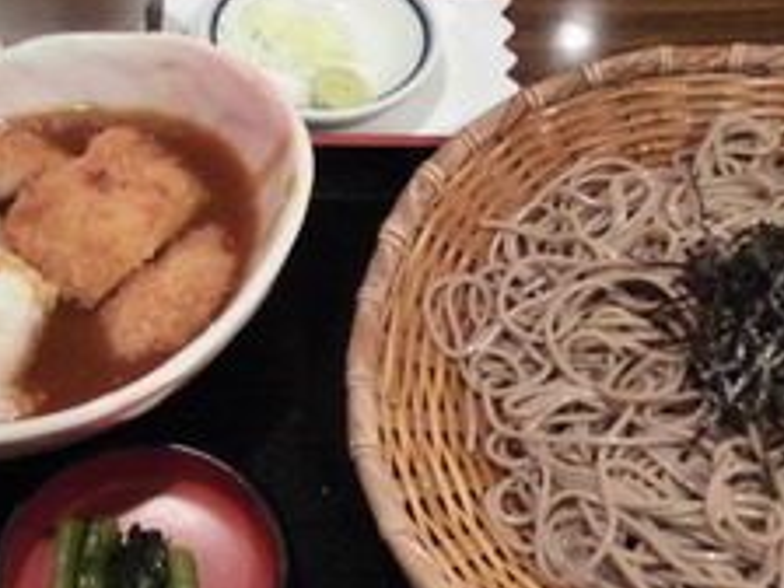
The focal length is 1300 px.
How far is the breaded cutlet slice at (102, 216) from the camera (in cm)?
44.1
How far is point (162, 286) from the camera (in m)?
0.429
